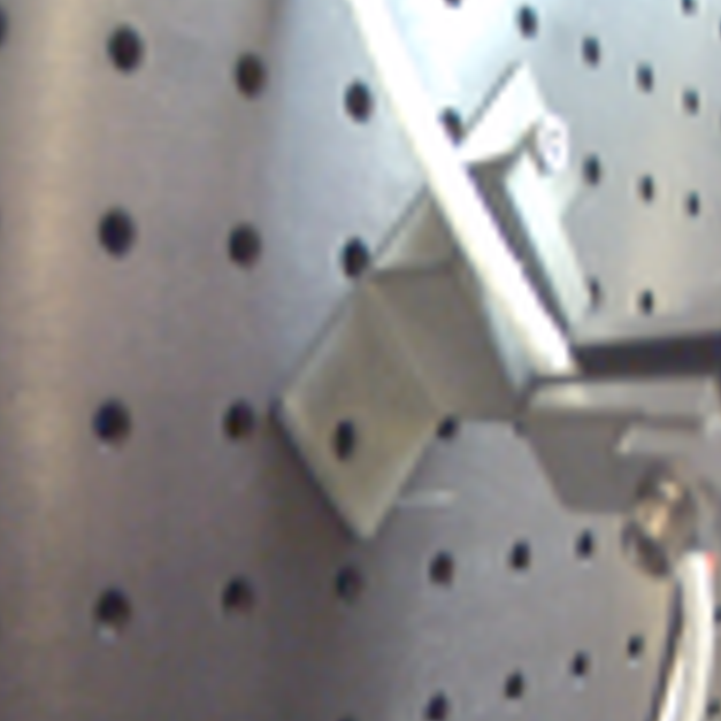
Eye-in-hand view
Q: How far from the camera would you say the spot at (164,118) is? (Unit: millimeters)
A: roughly 140 millimetres
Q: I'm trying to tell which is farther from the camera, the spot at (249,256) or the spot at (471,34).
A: the spot at (471,34)
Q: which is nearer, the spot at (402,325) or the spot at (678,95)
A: the spot at (402,325)
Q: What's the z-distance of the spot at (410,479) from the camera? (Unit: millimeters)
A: roughly 171 millimetres
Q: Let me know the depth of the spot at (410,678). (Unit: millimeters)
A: roughly 171 millimetres
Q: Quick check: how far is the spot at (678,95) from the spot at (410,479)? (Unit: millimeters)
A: roughly 131 millimetres
